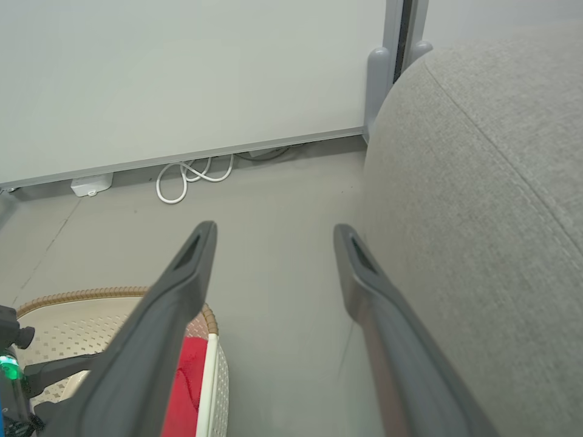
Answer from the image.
farther item, the spot at pixel (111, 99) vs the spot at pixel (308, 298): the spot at pixel (111, 99)
d(the spot at pixel (111, 99), the spot at pixel (308, 298)): 53.8 cm
distance camera to the spot at pixel (315, 338): 44.6 cm
nearer the camera, the spot at pixel (279, 396) or the spot at pixel (242, 307): the spot at pixel (279, 396)
distance from camera to the spot at pixel (163, 51): 51.1 cm
distance camera to the spot at pixel (424, 27): 53.0 cm
